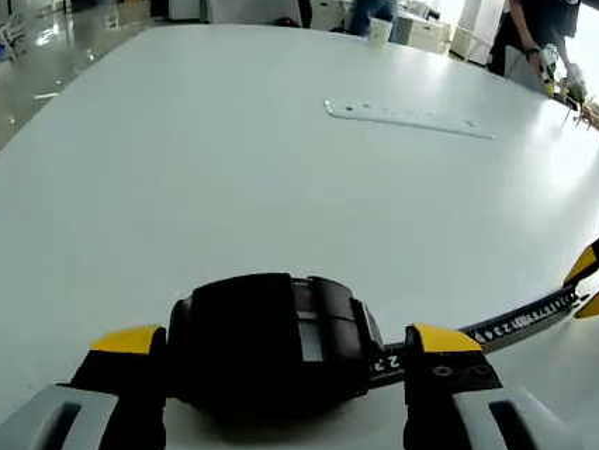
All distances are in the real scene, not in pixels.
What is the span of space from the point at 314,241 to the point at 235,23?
1.02 m

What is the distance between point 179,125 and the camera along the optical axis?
0.981 ft

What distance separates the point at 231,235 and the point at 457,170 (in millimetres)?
269

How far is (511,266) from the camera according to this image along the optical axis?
22.1cm

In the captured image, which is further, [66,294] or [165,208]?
[165,208]

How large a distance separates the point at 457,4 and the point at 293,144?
6248 millimetres

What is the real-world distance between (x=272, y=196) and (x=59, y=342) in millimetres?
195

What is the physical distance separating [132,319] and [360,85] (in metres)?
0.47

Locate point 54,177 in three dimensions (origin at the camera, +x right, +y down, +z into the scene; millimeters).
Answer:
(-242, -39, 217)

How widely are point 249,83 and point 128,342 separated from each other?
0.41 m

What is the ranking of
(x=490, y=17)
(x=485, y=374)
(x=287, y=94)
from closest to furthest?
(x=485, y=374)
(x=287, y=94)
(x=490, y=17)

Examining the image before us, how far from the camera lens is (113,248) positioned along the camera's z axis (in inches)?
7.19

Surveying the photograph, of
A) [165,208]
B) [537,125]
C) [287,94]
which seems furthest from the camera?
[537,125]

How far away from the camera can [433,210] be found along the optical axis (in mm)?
259

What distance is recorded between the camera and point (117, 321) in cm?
14.9

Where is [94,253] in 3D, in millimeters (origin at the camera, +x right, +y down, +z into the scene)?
(-145, 24, 176)

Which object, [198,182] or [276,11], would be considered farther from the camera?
[276,11]

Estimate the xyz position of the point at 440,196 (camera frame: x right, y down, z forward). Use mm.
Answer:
(142, -27, 275)

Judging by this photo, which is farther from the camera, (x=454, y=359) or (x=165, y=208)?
(x=165, y=208)

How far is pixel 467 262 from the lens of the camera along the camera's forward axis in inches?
8.61

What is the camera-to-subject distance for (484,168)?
33.3 cm

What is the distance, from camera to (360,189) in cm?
26.3

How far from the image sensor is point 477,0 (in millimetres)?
3429
